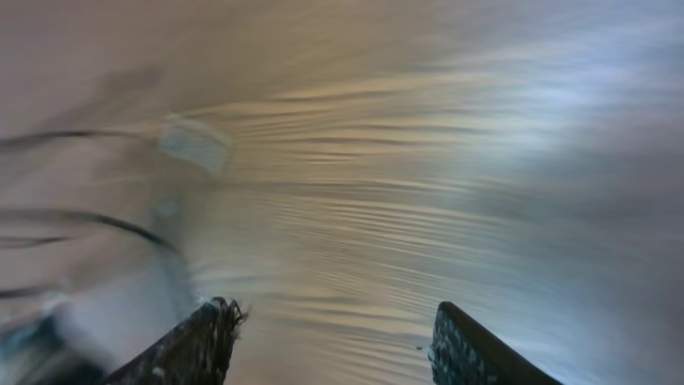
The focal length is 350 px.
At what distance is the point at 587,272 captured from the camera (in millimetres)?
179

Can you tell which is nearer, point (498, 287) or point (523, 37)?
point (523, 37)

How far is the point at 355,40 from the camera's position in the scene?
0.240 metres

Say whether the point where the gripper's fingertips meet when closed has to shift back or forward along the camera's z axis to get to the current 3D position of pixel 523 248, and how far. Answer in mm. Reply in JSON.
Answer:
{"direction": "forward", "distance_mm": 101}

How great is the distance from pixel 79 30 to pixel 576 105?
0.668 meters

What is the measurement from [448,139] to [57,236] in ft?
2.873

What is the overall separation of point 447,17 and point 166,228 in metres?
0.418

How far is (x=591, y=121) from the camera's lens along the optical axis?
168 mm

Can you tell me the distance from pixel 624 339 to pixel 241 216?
0.307m

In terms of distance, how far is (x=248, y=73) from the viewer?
1.026 feet

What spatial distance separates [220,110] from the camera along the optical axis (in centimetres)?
34.6

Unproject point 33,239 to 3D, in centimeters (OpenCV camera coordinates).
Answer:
(-66.5, 10.4, 74.7)

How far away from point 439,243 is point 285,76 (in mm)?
179

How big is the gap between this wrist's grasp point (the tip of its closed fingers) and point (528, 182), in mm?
145

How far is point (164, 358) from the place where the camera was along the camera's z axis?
6.3cm

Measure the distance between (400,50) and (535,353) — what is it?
0.200 meters

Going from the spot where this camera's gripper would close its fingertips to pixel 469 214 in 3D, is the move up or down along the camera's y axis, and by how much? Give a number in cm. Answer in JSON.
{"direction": "up", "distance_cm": 2.1}

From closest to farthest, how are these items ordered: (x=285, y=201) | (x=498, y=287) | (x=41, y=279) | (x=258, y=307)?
(x=498, y=287) < (x=285, y=201) < (x=258, y=307) < (x=41, y=279)

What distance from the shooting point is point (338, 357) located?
29.9 cm

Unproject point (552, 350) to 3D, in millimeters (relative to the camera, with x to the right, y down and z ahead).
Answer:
(120, 90, 194)

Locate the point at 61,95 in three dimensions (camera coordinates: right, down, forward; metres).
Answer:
(-0.511, -0.175, 0.631)

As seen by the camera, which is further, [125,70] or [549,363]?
[125,70]

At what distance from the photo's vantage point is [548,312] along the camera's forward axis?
192 mm

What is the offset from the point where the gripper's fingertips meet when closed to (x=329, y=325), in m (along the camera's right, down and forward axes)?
(-0.008, 0.082, 0.205)

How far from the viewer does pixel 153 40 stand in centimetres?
40.5

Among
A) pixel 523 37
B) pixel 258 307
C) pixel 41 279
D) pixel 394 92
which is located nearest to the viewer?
pixel 523 37

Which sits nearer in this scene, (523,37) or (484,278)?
(523,37)
